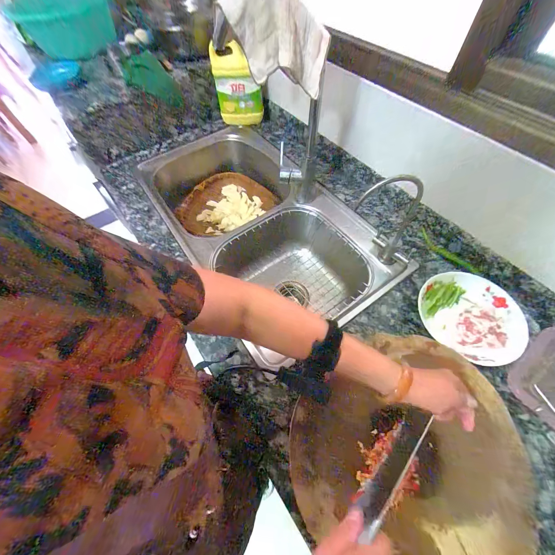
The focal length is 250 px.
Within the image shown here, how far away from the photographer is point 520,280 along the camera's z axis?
1.685ft

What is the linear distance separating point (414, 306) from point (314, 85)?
0.513m

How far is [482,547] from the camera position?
0.308 m

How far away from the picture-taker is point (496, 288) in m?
0.509

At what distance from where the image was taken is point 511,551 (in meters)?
0.304

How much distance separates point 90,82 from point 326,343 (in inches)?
41.64

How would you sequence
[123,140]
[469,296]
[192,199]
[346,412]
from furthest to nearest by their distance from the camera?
1. [192,199]
2. [123,140]
3. [469,296]
4. [346,412]

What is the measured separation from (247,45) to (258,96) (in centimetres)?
28.3

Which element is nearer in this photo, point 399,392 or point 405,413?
point 399,392

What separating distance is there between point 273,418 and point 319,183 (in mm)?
642

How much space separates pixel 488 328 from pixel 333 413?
1.091 feet

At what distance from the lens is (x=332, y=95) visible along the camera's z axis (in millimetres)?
595

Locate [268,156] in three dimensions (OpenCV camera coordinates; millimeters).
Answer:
(-34, -439, 912)

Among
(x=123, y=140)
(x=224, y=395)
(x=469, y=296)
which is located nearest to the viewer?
(x=224, y=395)

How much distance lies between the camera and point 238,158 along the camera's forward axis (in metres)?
0.944

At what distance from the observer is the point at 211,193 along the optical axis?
977 mm

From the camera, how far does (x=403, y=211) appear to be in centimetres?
64.7

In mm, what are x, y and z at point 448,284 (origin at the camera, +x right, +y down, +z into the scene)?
(355, 14, 521)

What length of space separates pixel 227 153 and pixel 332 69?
0.526 m

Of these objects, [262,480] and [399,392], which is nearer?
[399,392]

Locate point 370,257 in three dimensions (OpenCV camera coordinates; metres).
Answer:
(0.229, -0.049, 0.619)

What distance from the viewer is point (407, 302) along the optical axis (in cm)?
53.5

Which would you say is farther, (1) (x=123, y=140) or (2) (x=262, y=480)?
(1) (x=123, y=140)
